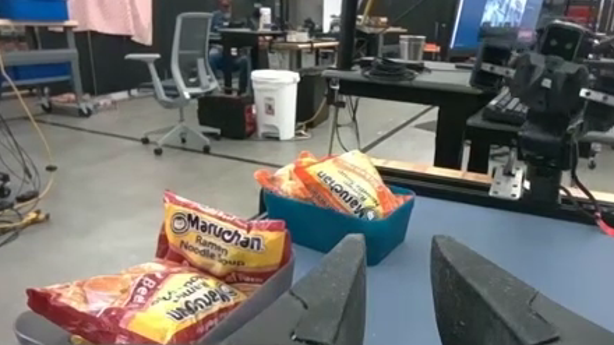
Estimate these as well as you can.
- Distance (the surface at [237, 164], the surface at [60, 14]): 2.1 m
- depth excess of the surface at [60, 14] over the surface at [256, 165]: 0.5 m
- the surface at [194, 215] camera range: 0.4 m
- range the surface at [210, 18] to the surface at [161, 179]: 1.4 m
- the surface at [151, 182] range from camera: 3.2 m
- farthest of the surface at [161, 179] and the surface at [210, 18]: the surface at [210, 18]
